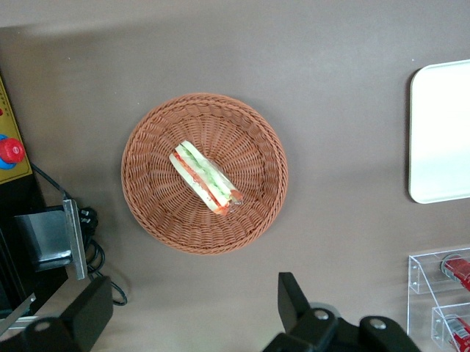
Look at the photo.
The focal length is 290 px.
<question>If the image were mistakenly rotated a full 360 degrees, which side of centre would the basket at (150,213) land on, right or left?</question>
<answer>left</answer>
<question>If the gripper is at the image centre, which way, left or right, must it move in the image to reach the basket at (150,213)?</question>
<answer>left</answer>
